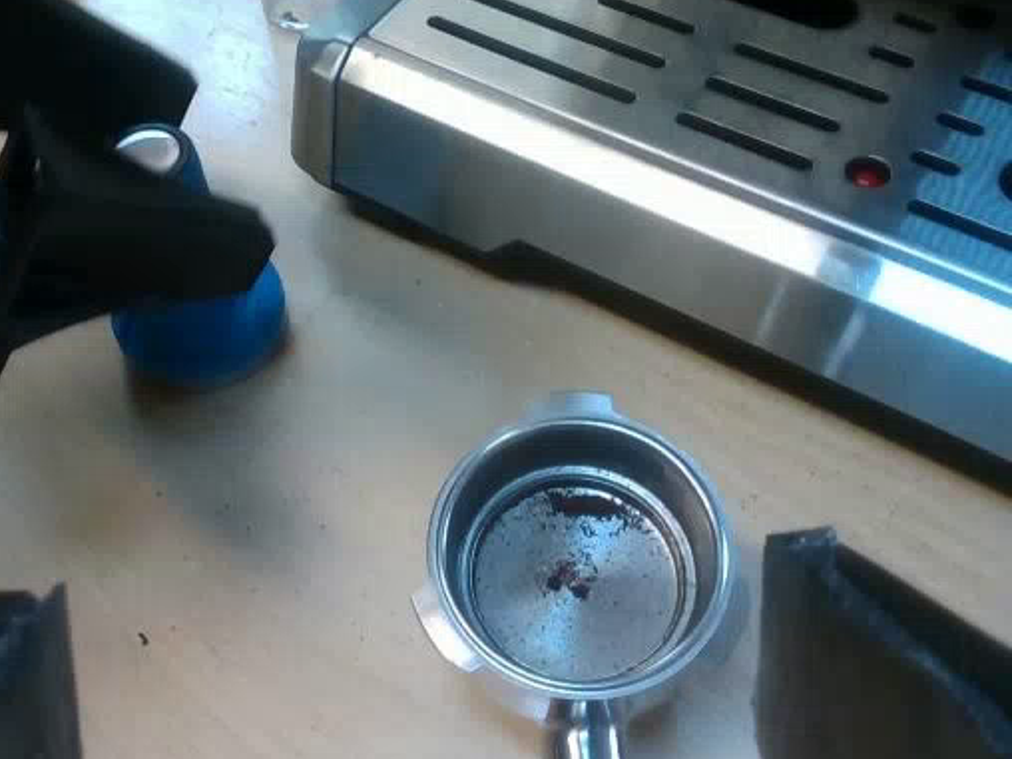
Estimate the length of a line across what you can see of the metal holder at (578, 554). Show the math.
Real span ≈ 5.2 cm
Opposite edges: (499, 675), (728, 539)
Span in pixels = √((728 - 499)² + (675 - 539)²) = 266 px
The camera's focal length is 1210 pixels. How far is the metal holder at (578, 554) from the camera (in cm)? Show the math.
Distance from the camera = focal length · real span / span in pixels = 1210 · 5.2 / 266 = 23.7 cm
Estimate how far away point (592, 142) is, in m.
0.316
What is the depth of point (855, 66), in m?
0.321
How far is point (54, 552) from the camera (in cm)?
32.4
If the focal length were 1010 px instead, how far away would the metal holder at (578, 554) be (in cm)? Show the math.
Distance from the camera = focal length · real span / span in pixels = 1010 · 5.2 / 266 = 19.7 cm
